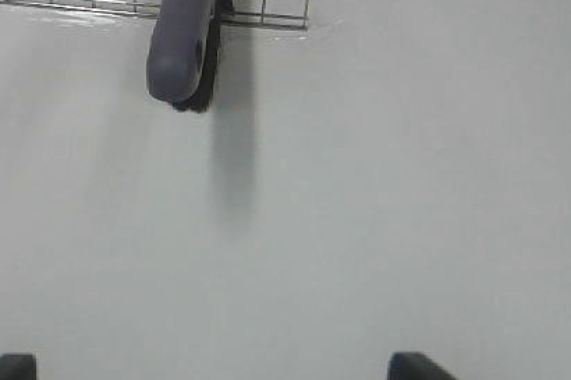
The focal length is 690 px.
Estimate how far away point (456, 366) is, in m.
0.391
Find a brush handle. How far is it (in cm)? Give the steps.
Position in the image: (174, 66)
Edge pixels: (161, 1), (211, 11)
Apparent span = √((211 - 161)² + (11 - 1)²) = 51 px
Physical span ≈ 2.7 cm
Distance = focal length · physical span / apparent span = 690 · 2.7 / 51 = 36.5 cm
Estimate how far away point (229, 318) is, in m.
0.406
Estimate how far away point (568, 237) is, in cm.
45.7
